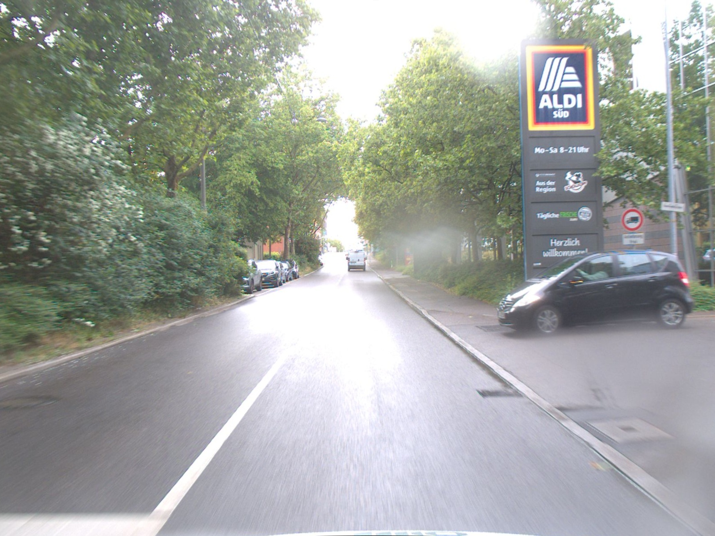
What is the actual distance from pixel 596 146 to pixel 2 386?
57.0ft

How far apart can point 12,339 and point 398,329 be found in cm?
877

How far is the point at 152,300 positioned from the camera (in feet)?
62.6

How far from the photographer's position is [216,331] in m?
17.0

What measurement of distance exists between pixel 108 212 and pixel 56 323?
347 centimetres

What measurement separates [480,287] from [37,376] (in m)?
19.0

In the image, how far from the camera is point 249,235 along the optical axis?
6480cm

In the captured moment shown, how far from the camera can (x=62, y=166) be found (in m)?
12.1

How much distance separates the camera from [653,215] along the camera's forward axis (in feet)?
71.0

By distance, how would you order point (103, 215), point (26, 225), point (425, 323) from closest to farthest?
point (26, 225), point (103, 215), point (425, 323)

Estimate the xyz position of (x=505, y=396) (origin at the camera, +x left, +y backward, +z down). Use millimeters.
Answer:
(-1735, -8425, 1441)

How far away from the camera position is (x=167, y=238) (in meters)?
18.5

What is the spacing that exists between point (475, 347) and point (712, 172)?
1262 cm

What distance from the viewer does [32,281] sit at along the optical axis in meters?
12.8

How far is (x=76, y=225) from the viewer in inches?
589

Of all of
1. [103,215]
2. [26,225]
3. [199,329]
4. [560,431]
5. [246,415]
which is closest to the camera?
[560,431]

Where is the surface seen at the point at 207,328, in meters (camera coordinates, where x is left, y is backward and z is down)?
(3.58, -17.29, 1.38)

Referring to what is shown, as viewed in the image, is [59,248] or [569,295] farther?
[569,295]

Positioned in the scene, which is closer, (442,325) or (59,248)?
(59,248)

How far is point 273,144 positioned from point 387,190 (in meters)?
22.9

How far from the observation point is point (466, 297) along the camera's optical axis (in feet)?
87.6

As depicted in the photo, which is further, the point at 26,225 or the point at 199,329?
the point at 199,329

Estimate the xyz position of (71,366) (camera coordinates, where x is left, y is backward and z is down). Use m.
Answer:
(4.24, -10.82, 1.40)
